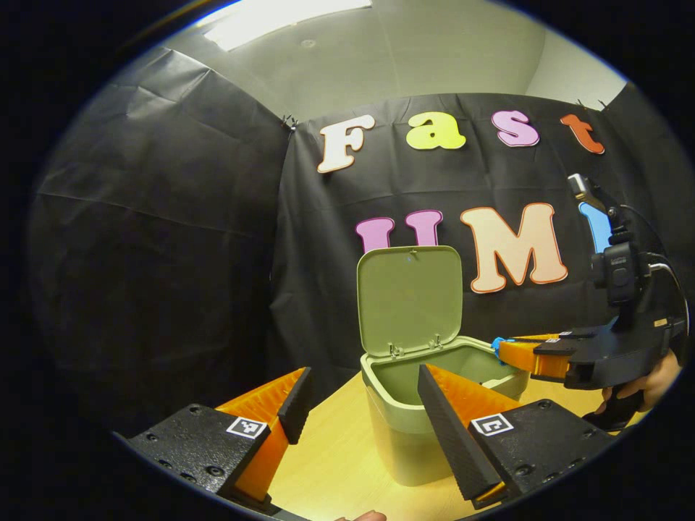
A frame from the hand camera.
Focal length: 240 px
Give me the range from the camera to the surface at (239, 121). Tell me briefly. Along the camera's viewing axis, the surface at (239, 121) is 64 cm out.
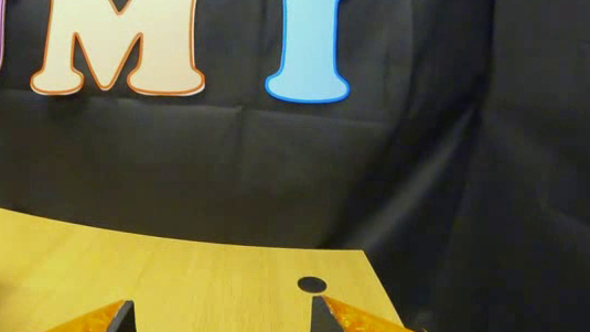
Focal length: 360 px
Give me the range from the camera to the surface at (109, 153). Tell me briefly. Along the camera's viewing axis, the surface at (109, 153) is 66 cm out.
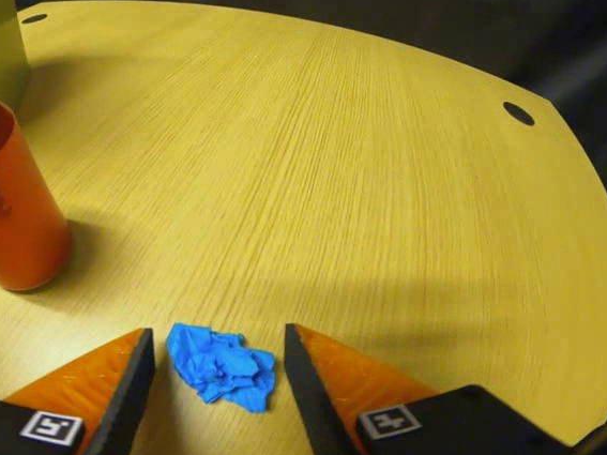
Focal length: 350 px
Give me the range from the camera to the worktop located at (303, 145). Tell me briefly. Along the camera's viewing axis, the worktop located at (303, 145) is 28 cm out.
